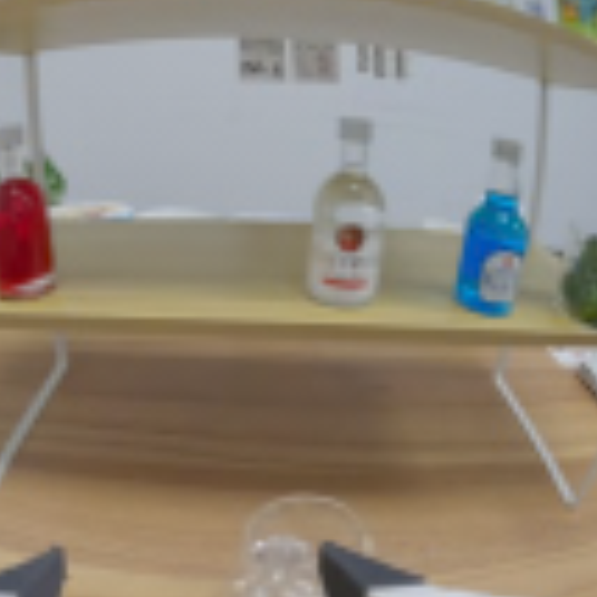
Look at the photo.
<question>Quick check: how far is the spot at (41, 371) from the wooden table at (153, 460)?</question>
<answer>They're about 18.8 cm apart.</answer>
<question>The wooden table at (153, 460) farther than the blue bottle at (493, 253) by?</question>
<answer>The wooden table at (153, 460) is 10.2 cm farther back.</answer>
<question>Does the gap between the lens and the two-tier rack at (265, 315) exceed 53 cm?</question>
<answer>no</answer>
